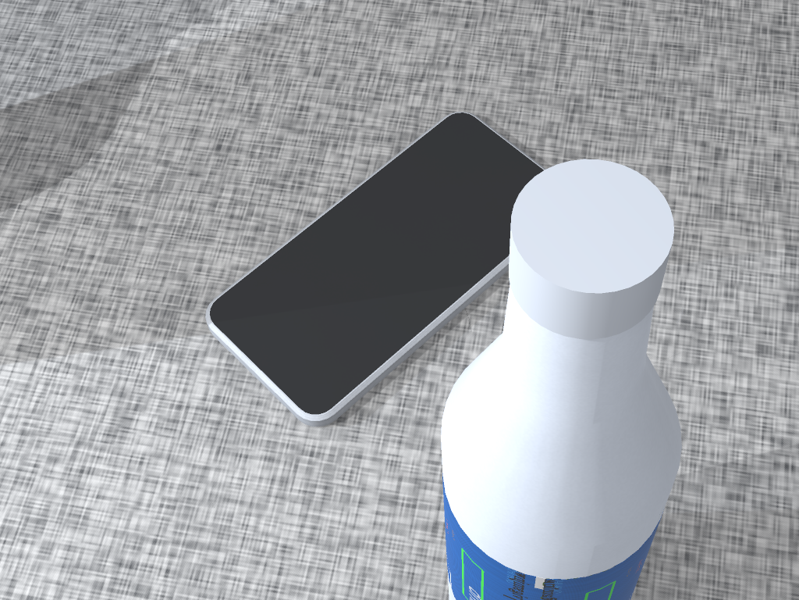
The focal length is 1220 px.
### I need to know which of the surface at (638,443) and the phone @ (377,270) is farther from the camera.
phone @ (377,270)

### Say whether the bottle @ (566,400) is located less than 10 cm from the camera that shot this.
no

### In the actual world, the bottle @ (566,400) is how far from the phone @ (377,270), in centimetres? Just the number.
23.8

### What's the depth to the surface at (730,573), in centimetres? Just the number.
42.5

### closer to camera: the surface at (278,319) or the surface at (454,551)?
surface at (454,551)

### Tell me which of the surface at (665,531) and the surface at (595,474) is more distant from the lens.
surface at (665,531)

